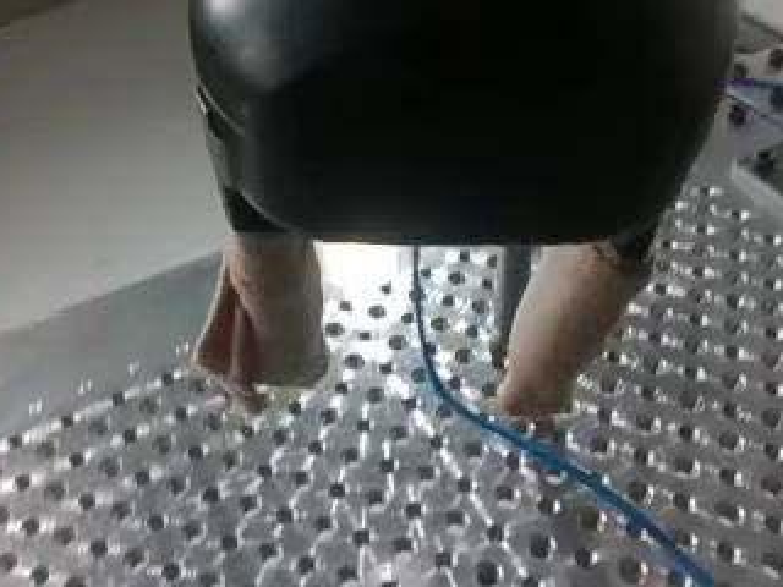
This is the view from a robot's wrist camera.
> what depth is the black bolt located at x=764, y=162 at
about 35.3 cm
